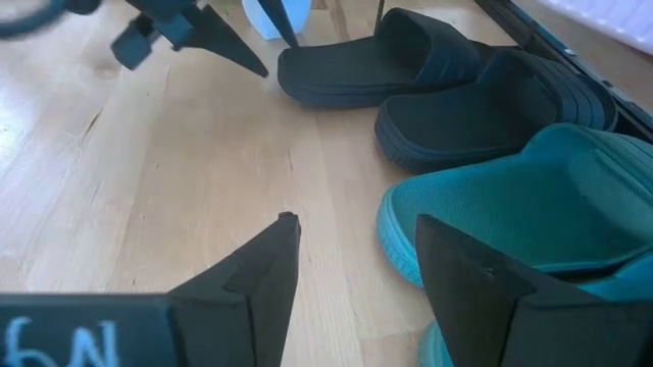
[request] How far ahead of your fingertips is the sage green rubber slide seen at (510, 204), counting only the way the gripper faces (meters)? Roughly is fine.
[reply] 0.11
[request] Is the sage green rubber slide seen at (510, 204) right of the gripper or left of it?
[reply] right
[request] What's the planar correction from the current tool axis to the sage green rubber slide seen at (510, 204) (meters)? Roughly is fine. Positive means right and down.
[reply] (0.12, 0.04)
